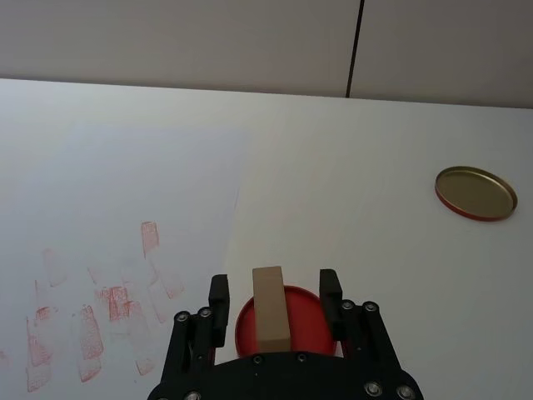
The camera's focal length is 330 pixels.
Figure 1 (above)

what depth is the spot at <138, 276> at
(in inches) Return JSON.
{"result_in": 11.3}

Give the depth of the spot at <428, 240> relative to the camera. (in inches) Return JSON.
{"result_in": 12.2}

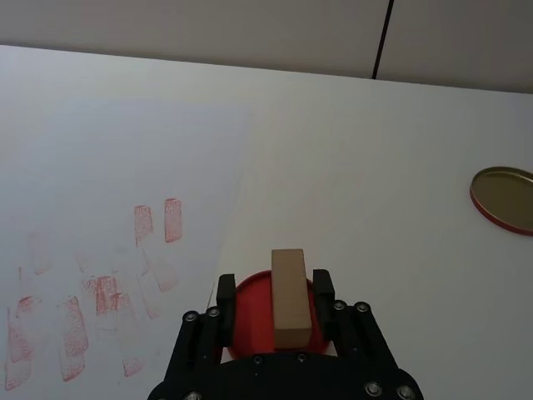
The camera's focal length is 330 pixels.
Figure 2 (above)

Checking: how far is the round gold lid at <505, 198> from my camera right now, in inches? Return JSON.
{"result_in": 11.5}

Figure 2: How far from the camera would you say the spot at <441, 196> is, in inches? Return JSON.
{"result_in": 11.9}

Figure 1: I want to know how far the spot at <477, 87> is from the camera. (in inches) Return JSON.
{"result_in": 16.4}

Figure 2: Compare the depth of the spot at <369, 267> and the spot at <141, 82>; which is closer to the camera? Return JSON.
{"result": "spot at <369, 267>"}

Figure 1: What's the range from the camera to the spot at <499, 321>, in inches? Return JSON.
{"result_in": 10.1}

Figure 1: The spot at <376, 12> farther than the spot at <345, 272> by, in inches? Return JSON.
{"result_in": 3.4}

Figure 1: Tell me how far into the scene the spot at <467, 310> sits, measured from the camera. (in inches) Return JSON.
{"result_in": 10.4}

